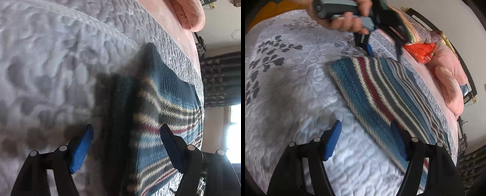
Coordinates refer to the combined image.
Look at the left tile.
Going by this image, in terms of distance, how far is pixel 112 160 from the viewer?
11.3cm

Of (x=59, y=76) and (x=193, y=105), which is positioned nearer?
(x=59, y=76)

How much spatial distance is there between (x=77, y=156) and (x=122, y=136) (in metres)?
0.057

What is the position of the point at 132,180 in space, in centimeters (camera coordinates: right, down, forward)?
(1.2, 9.4, 10.1)

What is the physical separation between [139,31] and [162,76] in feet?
0.304

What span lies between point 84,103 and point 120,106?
0.039 metres

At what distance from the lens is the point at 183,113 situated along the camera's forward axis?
0.228 m

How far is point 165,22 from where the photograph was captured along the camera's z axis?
0.293 metres

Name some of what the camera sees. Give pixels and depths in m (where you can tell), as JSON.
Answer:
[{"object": "dark curtain", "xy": [236, 77]}, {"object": "pink pillow", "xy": [187, 7], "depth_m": 0.350}]

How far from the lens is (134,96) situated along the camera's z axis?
12.4 centimetres

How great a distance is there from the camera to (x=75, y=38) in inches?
3.89

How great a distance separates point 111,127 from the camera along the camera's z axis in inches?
4.64

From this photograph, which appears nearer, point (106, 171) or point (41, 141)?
point (41, 141)

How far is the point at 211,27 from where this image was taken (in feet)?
3.898

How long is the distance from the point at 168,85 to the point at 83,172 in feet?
0.585

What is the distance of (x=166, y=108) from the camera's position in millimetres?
168

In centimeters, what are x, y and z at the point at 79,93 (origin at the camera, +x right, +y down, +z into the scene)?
(-3.9, -0.5, 10.2)

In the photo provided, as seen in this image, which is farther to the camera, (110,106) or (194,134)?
(194,134)
